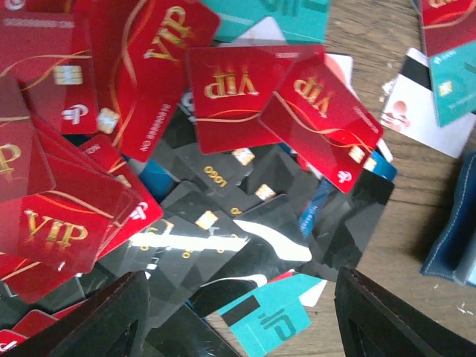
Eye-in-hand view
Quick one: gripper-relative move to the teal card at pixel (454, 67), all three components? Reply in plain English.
In the tool frame, the teal card at pixel (454, 67) is offset from the fingertips by 15.1 cm right, 5.9 cm up and 14.9 cm forward.
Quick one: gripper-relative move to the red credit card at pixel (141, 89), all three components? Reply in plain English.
In the tool frame, the red credit card at pixel (141, 89) is offset from the fingertips by 5.1 cm left, 5.2 cm up and 8.0 cm forward.
